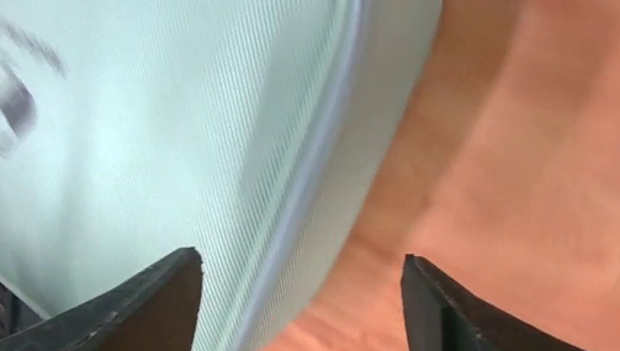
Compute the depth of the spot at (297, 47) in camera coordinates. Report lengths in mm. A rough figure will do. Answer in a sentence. Looking through the camera, the spot at (297, 47) is about 153mm away.
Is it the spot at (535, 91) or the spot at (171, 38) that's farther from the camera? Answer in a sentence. Between the spot at (535, 91) and the spot at (171, 38), the greater distance from the camera belongs to the spot at (535, 91).
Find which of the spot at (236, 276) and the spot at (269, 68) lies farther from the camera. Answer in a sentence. Of the two, the spot at (236, 276) and the spot at (269, 68), the farther is the spot at (236, 276).
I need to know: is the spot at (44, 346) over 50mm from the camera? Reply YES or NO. YES.
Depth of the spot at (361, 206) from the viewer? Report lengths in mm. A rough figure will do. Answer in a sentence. The z-distance from the camera to the spot at (361, 206) is 263mm.
